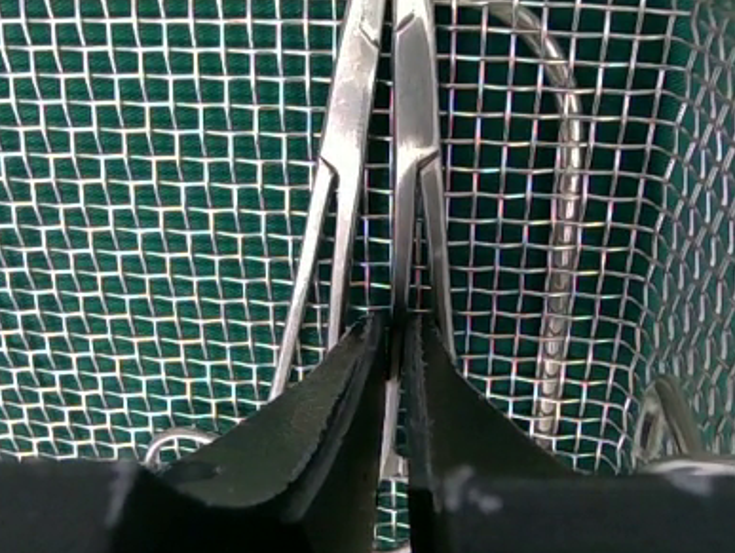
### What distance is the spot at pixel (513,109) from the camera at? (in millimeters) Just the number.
128

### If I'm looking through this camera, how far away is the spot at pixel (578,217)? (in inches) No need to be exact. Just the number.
5

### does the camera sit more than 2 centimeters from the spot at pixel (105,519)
yes

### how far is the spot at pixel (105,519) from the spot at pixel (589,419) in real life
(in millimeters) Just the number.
137

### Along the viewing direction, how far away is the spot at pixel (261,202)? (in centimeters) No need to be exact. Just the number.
14

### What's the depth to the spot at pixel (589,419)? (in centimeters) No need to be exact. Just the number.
16

